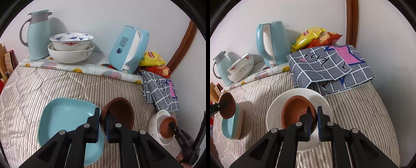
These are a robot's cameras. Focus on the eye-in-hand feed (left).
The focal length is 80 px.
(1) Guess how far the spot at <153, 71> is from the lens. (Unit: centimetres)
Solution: Approximately 35.5 cm.
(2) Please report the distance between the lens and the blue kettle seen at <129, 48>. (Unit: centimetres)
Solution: I'd say 25.2 cm.
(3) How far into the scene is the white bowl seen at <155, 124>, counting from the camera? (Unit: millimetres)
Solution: Its depth is about 167 mm.
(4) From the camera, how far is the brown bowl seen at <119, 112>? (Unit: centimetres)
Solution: 13.5 cm or so.
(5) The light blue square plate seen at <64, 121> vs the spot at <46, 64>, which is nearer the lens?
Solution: The light blue square plate seen at <64, 121>.
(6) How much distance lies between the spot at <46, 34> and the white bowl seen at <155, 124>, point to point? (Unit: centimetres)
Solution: I get 51.7 cm.
